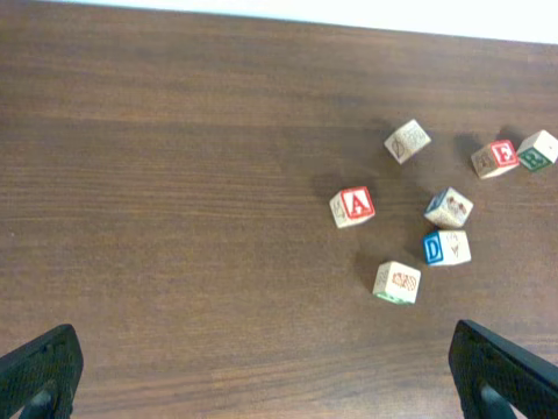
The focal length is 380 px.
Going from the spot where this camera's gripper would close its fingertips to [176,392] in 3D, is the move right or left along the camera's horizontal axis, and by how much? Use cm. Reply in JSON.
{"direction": "left", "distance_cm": 8.4}

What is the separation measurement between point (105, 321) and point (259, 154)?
8.64 inches

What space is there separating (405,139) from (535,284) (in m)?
0.215

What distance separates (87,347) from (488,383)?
0.323 meters

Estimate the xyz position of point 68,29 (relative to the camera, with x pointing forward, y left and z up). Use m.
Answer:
(0.405, 0.232, 0.198)

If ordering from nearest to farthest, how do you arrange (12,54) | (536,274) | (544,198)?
(12,54) < (536,274) < (544,198)

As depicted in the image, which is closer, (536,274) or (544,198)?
(536,274)

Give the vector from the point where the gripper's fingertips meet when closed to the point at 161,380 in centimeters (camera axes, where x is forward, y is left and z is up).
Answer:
(22.2, 9.7, -11.1)

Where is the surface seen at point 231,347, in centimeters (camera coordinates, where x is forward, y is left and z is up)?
(33.7, 4.2, -12.4)

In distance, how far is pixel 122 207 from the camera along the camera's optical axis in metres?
0.358

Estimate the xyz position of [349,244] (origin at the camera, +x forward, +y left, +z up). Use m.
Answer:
(0.391, -0.072, -0.037)

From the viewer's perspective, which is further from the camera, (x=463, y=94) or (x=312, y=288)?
(x=463, y=94)

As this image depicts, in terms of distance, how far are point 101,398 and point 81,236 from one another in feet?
0.462

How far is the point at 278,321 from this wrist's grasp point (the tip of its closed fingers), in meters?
0.267

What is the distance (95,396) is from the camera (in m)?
0.304

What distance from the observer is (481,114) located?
482mm

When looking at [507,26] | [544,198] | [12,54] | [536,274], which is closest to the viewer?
[12,54]

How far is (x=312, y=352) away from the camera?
350 mm

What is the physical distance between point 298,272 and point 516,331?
239 mm

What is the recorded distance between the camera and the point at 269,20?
0.463 m

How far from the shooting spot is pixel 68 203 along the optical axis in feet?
1.144

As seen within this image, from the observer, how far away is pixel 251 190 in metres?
0.389

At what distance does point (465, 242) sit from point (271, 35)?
322mm

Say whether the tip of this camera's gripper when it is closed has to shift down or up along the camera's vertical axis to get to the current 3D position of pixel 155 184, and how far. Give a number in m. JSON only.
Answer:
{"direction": "up", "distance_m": 0.059}

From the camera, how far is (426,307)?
38.5 cm

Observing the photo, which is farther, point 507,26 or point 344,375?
point 507,26

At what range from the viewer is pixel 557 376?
7.0 cm
